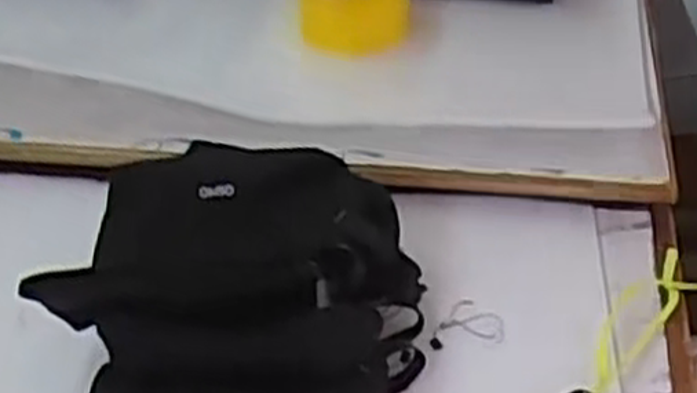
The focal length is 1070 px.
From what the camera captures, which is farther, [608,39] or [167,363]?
[608,39]

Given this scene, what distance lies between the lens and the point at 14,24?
1038 millimetres

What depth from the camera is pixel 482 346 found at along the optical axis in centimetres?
78.0

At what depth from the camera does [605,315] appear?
80.5 centimetres

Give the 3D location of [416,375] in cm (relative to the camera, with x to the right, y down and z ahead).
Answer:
(4.8, 12.5, 74.9)

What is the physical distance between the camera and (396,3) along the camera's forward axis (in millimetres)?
1026

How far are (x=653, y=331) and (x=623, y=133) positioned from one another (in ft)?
0.561

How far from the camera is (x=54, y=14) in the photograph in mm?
1034

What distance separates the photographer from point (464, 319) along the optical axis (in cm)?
79.7

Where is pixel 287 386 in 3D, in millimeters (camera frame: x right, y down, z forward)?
(-41, 126, 717)

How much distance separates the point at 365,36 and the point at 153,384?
450 millimetres

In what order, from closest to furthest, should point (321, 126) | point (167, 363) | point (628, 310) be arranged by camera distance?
point (167, 363) < point (628, 310) < point (321, 126)

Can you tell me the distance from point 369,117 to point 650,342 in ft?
0.974

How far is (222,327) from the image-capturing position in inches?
28.18

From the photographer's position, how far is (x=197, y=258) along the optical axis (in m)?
0.727

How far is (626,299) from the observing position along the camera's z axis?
817 mm

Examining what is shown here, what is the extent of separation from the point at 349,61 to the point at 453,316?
1.073 feet

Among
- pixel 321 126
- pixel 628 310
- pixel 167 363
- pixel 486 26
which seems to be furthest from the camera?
pixel 486 26

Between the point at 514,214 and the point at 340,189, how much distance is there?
17.9 cm

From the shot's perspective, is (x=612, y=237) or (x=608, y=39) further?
(x=608, y=39)

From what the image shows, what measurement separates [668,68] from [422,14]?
1.083ft

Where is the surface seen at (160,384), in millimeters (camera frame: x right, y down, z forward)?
(-126, 126, 730)
